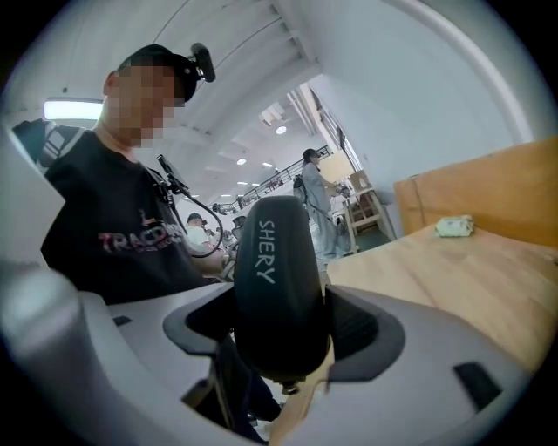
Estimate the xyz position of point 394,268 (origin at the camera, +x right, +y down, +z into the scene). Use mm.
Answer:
(445, 190, 392)

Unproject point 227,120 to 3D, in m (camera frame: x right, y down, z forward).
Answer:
(-0.829, -1.623, 1.785)

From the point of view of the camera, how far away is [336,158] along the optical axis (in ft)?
9.28

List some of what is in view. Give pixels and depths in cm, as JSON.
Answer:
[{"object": "case", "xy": [275, 279], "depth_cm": 8.8}]

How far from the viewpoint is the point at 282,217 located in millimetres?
104

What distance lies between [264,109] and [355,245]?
2.20 m

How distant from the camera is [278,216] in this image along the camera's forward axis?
4.11 inches

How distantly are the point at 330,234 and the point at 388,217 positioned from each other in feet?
2.32

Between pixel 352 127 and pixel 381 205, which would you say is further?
pixel 352 127

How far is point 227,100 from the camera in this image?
4.850ft

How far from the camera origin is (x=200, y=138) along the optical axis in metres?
1.86

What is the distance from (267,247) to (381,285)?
49.3 centimetres

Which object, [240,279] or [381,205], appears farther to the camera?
[381,205]

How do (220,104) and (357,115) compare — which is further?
(220,104)

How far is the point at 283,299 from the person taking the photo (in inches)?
3.23

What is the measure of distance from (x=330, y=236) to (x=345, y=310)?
1651mm

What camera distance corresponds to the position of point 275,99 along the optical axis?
1.50 metres

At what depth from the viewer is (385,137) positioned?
2.899 ft
